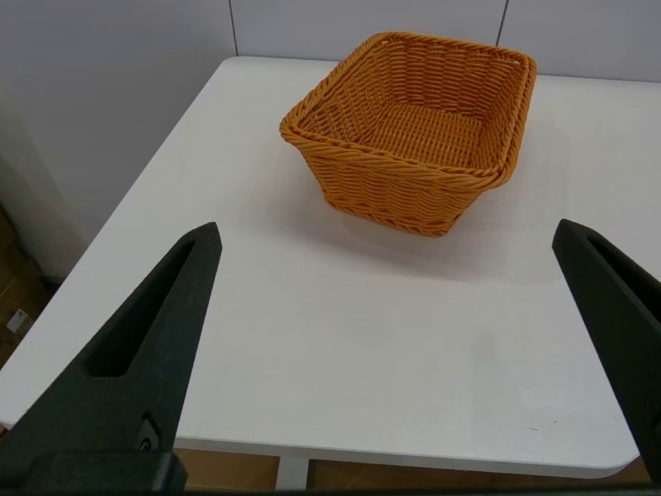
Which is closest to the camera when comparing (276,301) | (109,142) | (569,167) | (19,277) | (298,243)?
(276,301)

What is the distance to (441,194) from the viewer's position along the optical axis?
1.131 ft

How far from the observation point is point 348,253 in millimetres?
391

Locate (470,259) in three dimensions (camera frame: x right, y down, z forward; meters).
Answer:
(0.125, 0.010, 0.387)

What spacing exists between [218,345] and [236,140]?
27.4 centimetres

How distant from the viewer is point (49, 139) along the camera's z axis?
82.7 cm

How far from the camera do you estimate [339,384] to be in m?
0.30

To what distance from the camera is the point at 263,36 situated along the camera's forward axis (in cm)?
66.6

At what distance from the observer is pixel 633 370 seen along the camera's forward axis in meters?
0.08

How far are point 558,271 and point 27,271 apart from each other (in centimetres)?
113.2

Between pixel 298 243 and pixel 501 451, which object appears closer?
pixel 501 451

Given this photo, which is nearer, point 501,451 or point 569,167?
point 501,451

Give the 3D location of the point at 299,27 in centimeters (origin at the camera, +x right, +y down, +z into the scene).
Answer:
(-4.4, -31.9, 65.1)

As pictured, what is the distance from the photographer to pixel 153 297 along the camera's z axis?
0.09 m

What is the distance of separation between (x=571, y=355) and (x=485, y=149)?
22.4 cm

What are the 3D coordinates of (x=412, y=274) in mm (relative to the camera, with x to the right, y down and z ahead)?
(70, 23, 374)

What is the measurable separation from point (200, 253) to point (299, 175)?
14.69 inches

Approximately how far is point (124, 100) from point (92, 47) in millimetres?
87

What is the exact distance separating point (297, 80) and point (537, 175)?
1.147 feet

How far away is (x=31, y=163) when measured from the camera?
2.863ft

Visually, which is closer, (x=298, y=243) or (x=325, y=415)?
(x=325, y=415)

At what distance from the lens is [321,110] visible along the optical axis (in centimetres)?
41.2

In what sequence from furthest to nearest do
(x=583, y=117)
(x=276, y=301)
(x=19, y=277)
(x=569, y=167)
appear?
(x=19, y=277)
(x=583, y=117)
(x=569, y=167)
(x=276, y=301)
